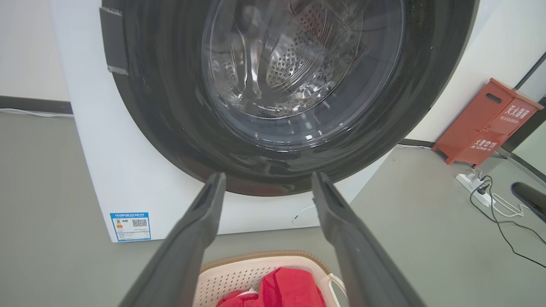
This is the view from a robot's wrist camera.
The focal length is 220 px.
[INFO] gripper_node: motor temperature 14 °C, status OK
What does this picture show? A two-fingered gripper is held in front of a white front-loading washing machine, above a basket with red fabric in it.
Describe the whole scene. A white washing machine with a dark round rim and a shiny metal drum stands on a grey floor, with a light-coloured basket of red cloth in front of it. Two dark gripper fingers reach in from the bottom edge. Off to the right are a red cabinet with white markings, a white power strip and some black and white cables.
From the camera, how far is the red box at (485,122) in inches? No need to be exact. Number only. 42
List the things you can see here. A washing machine, two gripper fingers, a basket, red cloth, a red box-like cabinet, a power strip and some cables.
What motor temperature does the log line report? 14 °C
